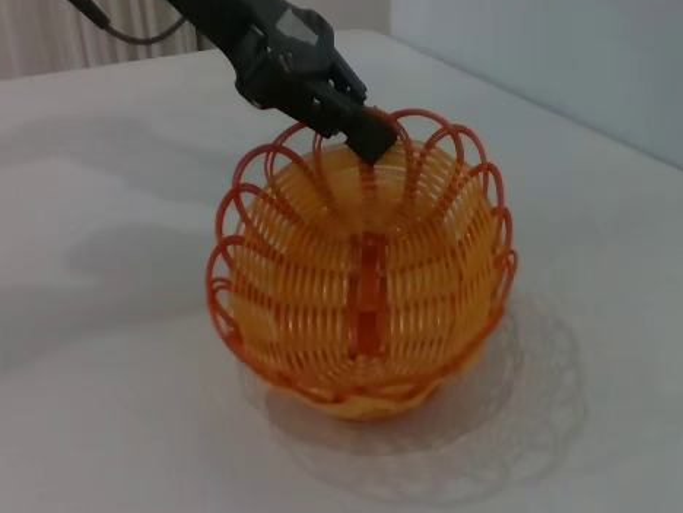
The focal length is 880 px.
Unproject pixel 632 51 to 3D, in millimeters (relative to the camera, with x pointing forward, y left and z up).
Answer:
(566, -185, 130)

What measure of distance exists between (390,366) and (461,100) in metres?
0.360

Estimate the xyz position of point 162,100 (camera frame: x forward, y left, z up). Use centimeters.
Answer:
(68.4, 13.7, 12.0)

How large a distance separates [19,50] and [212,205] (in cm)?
132.1

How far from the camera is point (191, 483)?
0.315 metres

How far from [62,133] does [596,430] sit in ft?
1.427

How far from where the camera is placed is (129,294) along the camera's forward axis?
1.415 feet

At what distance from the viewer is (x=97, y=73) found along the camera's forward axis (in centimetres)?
74.4

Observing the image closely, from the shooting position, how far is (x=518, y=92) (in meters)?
0.678

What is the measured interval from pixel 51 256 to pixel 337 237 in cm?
15.8

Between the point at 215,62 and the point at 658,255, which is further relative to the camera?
the point at 215,62

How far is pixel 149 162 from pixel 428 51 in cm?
31.0

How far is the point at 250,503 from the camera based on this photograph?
1.004 ft

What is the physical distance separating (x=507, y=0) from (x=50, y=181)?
0.356m

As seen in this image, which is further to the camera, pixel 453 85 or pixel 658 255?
pixel 453 85

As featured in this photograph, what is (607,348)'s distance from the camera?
384mm

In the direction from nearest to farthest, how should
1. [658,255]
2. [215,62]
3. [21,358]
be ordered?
[21,358] < [658,255] < [215,62]

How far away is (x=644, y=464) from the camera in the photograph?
1.049ft

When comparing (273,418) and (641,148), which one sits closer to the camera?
(273,418)

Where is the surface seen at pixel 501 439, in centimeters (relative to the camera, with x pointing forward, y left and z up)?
(33.3, -6.0, -6.9)

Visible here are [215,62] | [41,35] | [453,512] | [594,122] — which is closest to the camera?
[453,512]

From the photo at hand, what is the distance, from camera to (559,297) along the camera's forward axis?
1.381ft

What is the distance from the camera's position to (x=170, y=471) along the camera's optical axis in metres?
0.321
